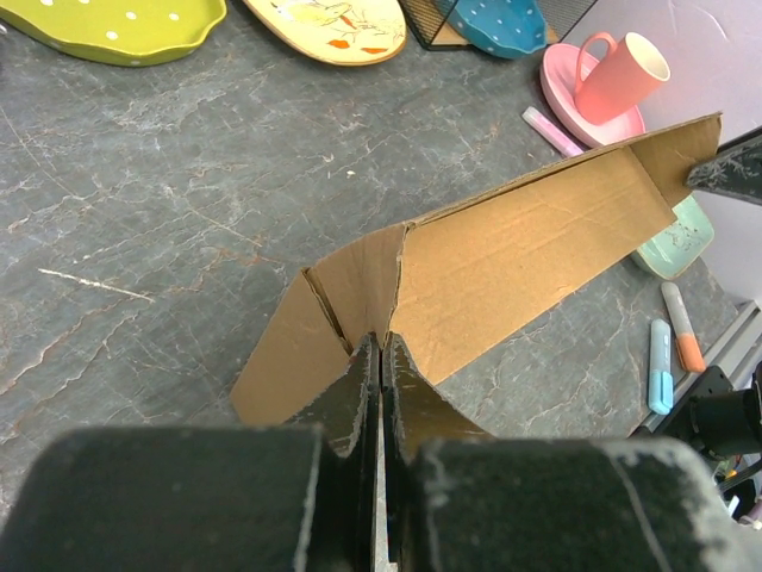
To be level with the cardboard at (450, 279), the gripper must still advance 46 millimeters.
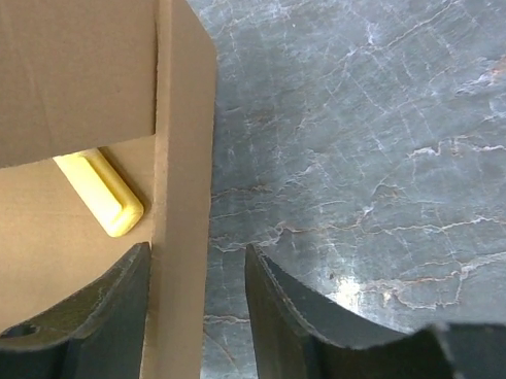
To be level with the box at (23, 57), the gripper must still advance 13 millimeters.
